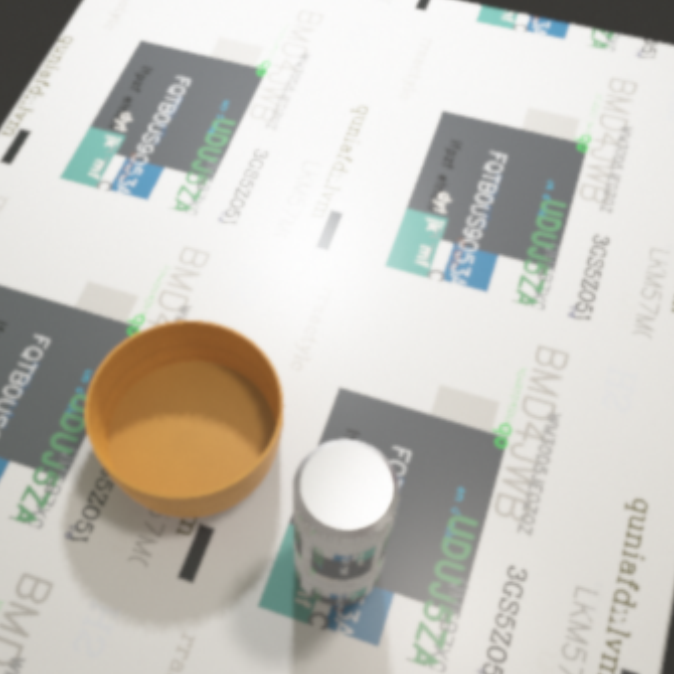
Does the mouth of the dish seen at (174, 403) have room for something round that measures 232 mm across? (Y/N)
N
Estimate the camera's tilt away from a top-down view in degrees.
31 deg
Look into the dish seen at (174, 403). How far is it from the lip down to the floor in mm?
45 mm
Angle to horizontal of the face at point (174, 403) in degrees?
0 deg
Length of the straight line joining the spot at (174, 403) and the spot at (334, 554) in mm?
200 mm
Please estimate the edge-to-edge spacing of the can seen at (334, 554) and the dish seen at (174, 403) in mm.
41 mm
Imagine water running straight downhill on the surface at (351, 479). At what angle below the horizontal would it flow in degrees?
0 deg
